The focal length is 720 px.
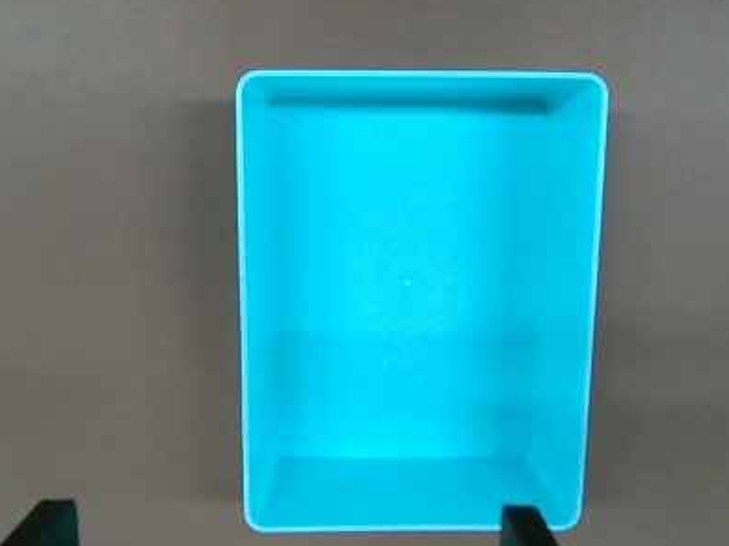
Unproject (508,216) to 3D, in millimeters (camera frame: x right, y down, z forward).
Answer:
(114, -45, 573)

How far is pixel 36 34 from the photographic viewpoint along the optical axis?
53.8 centimetres

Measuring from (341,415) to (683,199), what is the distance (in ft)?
1.07

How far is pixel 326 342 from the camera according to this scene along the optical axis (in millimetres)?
585

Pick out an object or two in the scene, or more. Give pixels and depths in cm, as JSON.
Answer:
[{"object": "bin", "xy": [255, 277], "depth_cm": 51.2}]

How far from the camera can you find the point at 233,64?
547 millimetres

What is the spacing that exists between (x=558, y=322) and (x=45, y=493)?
44.7cm

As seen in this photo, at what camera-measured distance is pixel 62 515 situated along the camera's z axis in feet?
0.47

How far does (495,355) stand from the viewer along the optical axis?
0.59 meters

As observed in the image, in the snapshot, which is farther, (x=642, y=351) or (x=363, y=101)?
(x=642, y=351)

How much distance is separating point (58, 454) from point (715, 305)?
22.00 inches

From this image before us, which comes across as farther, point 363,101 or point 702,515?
point 702,515

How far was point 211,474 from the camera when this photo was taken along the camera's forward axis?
60.6 centimetres

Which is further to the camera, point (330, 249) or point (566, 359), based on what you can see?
point (330, 249)

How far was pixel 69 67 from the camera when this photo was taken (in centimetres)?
54.3

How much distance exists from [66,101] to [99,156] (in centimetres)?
4.9

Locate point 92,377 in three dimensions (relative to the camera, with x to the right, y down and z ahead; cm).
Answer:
(-22.5, 8.7, 58.8)

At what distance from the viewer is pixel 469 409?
599mm
